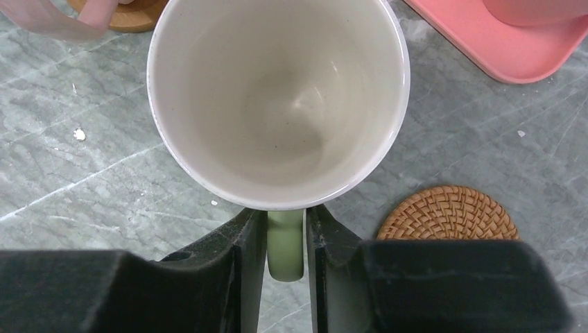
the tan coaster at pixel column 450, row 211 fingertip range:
12.4 cm
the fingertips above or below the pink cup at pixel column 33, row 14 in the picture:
Below
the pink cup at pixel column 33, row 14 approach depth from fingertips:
2.0 cm
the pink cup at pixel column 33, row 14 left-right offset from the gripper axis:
Left: 8.3 cm
